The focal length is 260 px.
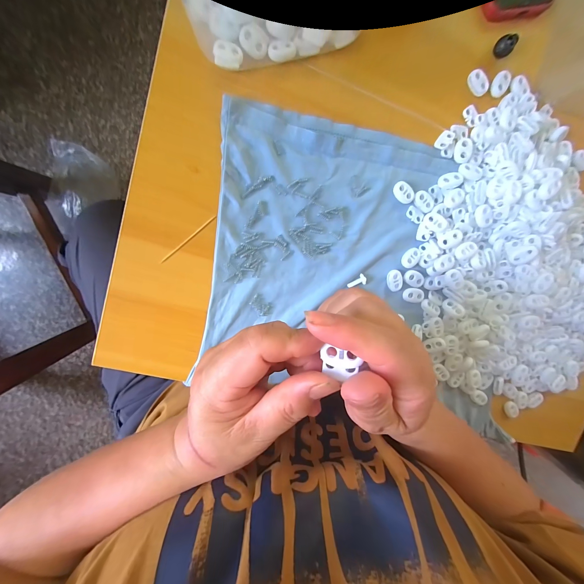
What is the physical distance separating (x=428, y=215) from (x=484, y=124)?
0.325ft

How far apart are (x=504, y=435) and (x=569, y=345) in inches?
5.18

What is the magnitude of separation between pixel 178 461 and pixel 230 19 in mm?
312

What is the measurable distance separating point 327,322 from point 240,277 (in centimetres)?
13.5

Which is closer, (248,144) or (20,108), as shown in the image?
(248,144)

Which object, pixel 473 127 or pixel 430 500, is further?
pixel 473 127

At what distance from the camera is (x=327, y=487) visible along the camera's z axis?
0.573ft

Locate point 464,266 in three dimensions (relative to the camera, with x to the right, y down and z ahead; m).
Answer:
(0.172, -0.025, 0.255)

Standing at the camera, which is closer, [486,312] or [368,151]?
[368,151]

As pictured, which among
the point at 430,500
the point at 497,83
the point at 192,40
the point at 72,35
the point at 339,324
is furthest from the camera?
the point at 72,35

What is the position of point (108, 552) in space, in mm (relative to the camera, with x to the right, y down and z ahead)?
(-111, 158, 156)

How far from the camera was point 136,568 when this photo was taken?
139 mm

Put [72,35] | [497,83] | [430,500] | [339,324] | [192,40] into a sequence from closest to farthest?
[339,324]
[430,500]
[192,40]
[497,83]
[72,35]

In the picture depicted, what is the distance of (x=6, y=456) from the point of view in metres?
0.752

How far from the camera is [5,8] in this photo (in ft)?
1.979

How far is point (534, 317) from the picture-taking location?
0.841 feet

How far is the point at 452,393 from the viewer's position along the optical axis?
0.969 feet

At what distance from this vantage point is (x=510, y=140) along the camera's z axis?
0.793 ft

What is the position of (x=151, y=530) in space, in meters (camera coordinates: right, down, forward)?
(-0.085, 0.144, 0.155)

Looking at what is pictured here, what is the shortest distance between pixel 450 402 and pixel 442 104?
0.313 m

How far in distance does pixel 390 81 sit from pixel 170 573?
38.9 cm

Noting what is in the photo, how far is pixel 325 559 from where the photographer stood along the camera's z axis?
147mm

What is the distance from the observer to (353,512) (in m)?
0.165
